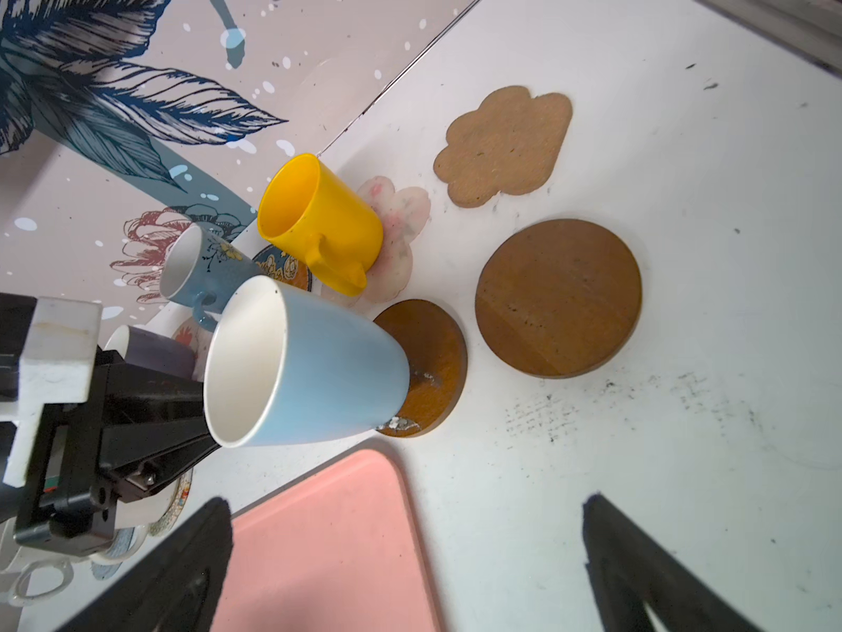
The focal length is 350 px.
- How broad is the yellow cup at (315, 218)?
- 7.4 centimeters
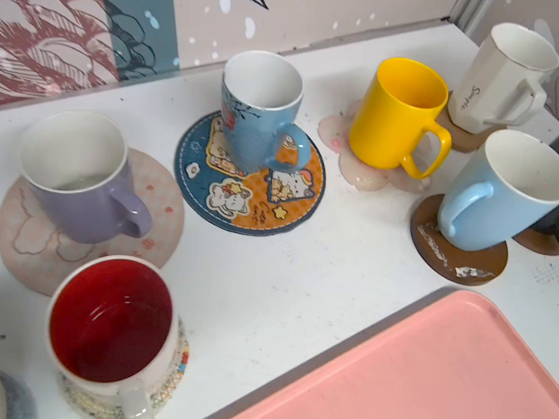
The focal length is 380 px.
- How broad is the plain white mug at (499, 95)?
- 9.4 centimeters
